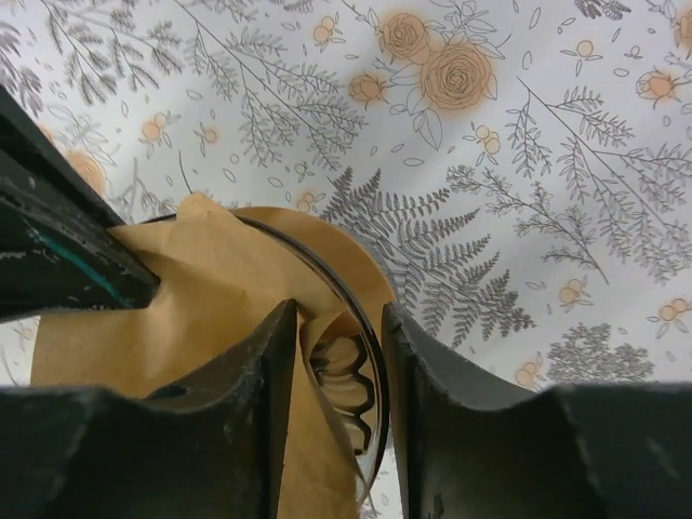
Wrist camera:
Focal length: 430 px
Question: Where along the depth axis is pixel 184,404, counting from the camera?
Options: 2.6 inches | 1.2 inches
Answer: 2.6 inches

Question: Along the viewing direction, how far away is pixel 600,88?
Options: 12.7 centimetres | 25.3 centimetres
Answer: 25.3 centimetres

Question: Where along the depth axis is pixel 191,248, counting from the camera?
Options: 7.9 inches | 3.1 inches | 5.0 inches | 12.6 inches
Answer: 5.0 inches

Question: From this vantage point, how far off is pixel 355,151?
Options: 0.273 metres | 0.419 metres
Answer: 0.273 metres

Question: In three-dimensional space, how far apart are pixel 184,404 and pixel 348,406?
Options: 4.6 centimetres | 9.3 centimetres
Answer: 9.3 centimetres

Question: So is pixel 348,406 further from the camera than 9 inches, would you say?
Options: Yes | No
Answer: No

